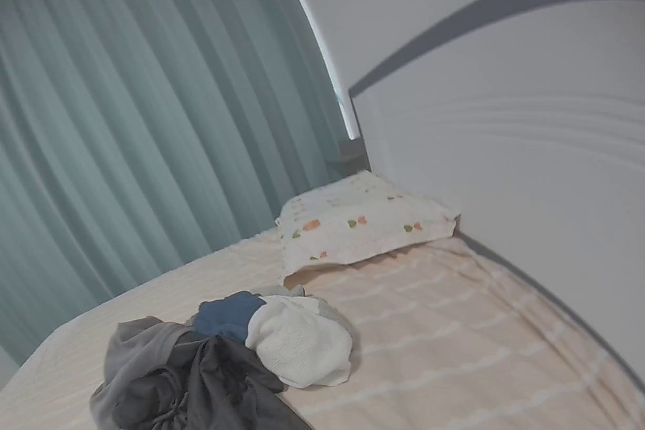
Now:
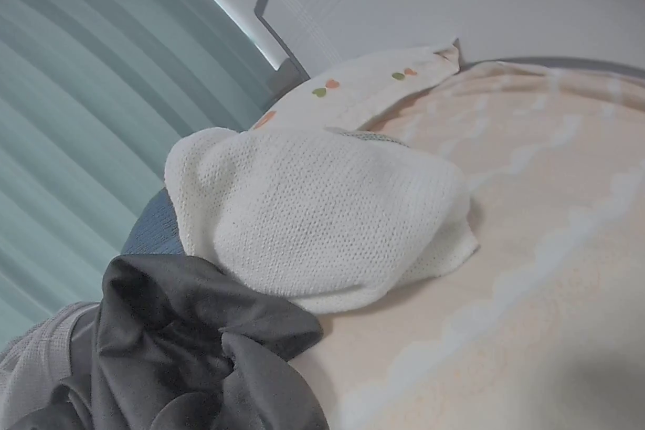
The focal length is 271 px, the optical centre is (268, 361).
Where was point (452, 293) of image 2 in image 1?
[326, 394]
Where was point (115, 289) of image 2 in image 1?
[214, 347]
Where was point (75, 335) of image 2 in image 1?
[176, 345]
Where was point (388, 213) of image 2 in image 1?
[312, 365]
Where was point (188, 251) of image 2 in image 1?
[246, 346]
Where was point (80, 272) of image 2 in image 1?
[127, 239]
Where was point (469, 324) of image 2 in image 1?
[324, 406]
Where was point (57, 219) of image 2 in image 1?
[124, 189]
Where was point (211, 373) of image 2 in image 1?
[237, 387]
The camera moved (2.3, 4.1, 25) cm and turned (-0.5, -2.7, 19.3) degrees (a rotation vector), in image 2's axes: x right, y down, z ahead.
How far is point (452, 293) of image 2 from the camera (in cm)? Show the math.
Match in image 1: (326, 394)
Lens distortion: too large to triangulate
Depth ≈ 10.6 cm
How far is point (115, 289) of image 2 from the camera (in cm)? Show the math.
Match in image 1: (214, 347)
Lens distortion: too large to triangulate
Depth ≈ 13.5 cm
